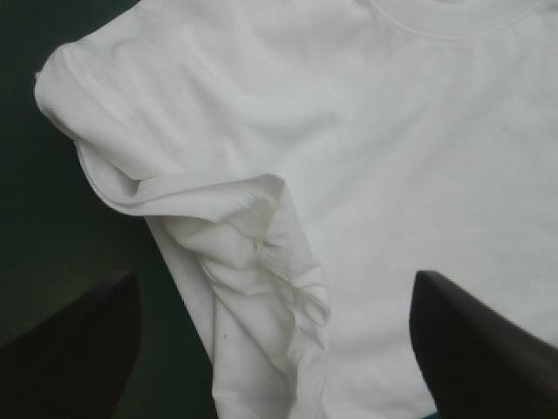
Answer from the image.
lateral correction for the T-shirt at (310, 153)	right
fingertips to the T-shirt at (310, 153) along approach axis (cm)	16
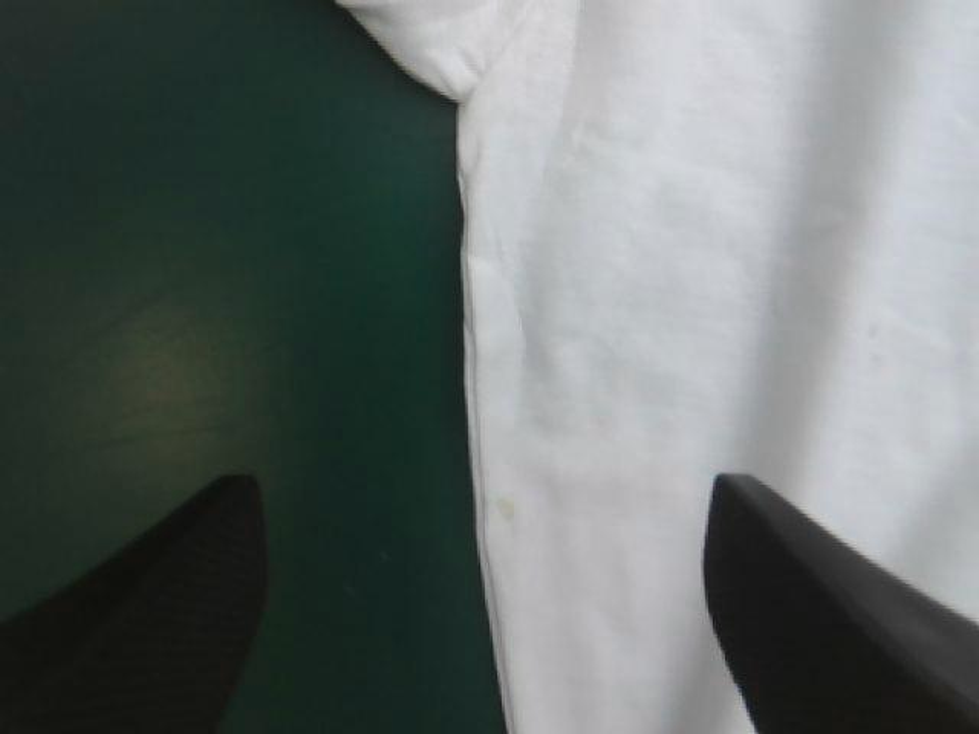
lateral correction for the T-shirt at (722, 194)	right
fingertips to the T-shirt at (722, 194) along approach axis (cm)	8
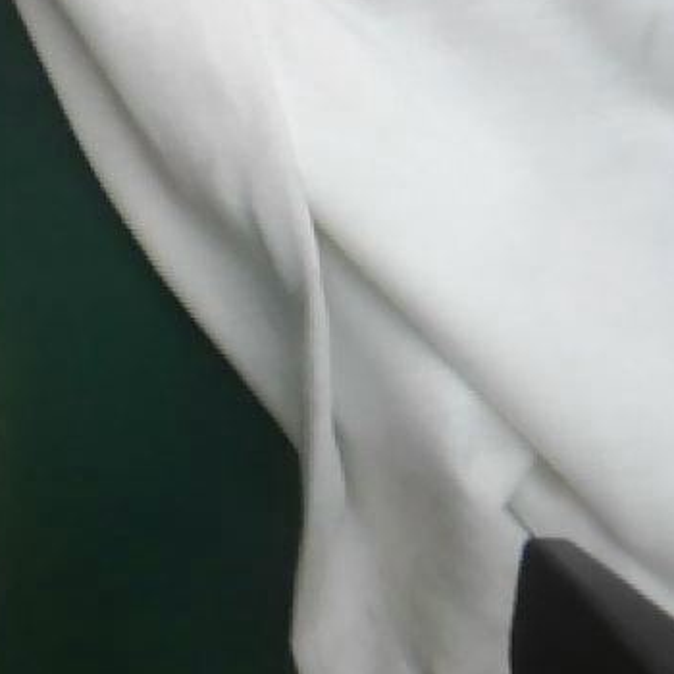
lateral correction for the cloth at (511, 210)	right
fingertips to the cloth at (511, 210) along approach axis (cm)	6
